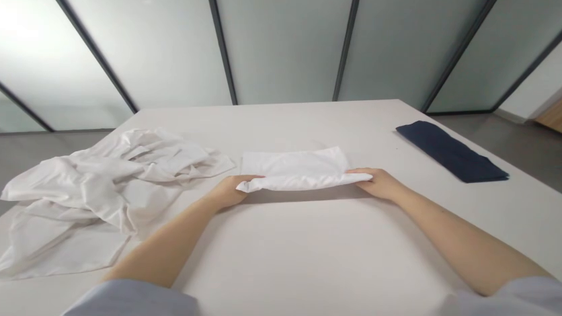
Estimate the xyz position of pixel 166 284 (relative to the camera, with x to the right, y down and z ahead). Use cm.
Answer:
(-16.9, 25.0, 29.4)

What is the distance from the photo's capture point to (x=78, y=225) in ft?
1.31

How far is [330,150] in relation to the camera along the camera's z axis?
1.908 ft

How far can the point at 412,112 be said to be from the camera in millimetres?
873

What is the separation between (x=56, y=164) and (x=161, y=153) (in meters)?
0.21

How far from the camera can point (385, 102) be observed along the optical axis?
96.8 cm

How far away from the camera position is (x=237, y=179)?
0.43 m

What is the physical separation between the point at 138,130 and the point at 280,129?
43.8 centimetres

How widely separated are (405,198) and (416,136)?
398mm

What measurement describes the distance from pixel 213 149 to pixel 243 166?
0.415 ft

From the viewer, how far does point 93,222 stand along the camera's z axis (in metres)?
0.41

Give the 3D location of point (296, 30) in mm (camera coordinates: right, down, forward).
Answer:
(118, -1307, 1697)

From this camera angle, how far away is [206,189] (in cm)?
49.9

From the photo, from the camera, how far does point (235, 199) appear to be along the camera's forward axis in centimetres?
41.2

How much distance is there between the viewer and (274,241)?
0.36 m

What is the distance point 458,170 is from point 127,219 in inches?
30.05

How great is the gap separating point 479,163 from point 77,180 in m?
0.95

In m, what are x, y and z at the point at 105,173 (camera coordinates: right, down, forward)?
(-0.360, 0.042, 0.422)
